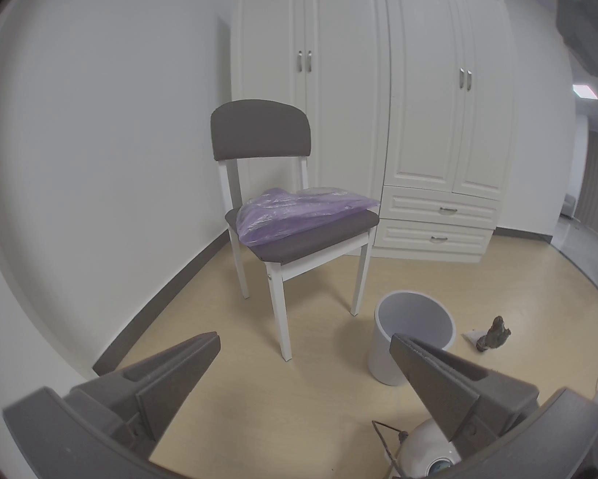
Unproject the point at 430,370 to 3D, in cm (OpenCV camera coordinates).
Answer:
(5.0, 4.9, 5.3)

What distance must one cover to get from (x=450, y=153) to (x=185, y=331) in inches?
58.48

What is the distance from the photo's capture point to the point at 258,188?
1047mm

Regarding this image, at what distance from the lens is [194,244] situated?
1001 millimetres

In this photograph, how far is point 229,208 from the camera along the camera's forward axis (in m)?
0.638

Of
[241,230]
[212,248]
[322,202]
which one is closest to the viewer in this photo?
[241,230]

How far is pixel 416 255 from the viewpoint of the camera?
3.456ft

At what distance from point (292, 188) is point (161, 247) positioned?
72.7 cm

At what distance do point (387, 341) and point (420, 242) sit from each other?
2.727 ft

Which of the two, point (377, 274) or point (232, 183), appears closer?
point (377, 274)

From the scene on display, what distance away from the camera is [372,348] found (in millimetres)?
483

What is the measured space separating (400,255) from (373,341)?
0.769 metres

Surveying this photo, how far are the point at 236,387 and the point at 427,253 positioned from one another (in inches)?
47.23

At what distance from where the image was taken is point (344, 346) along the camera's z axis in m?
0.610

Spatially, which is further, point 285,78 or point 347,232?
point 285,78

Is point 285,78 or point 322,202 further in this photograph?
point 285,78

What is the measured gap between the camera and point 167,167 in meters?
0.752

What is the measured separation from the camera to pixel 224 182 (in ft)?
1.993

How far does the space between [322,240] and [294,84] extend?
32.53 inches

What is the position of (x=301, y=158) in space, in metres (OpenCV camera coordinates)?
(0.011, -0.337, 0.754)

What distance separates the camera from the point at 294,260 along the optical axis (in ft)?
1.363

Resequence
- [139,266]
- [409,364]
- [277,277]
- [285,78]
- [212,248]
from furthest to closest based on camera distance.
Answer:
[212,248] > [285,78] > [139,266] > [277,277] > [409,364]

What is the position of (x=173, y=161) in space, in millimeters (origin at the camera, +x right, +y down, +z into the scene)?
(-610, -382, 781)
